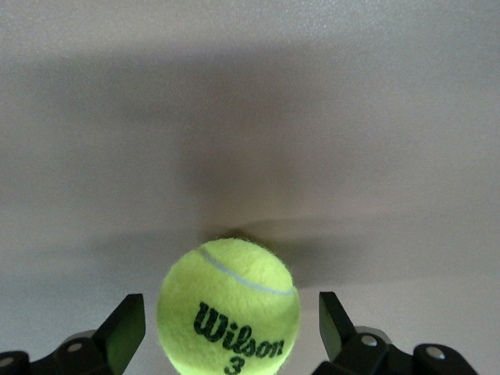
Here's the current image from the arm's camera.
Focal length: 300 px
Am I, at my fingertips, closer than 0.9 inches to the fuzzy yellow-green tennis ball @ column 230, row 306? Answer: No.
